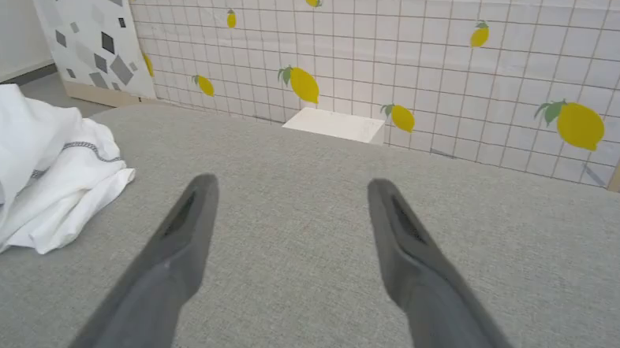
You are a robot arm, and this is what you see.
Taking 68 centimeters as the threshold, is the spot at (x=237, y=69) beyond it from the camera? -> yep
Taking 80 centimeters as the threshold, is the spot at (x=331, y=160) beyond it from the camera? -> nope
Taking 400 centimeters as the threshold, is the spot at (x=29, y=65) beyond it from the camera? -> nope
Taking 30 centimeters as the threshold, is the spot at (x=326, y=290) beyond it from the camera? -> nope
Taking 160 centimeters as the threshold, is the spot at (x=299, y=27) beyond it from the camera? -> nope
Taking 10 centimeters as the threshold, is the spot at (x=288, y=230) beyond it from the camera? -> yep
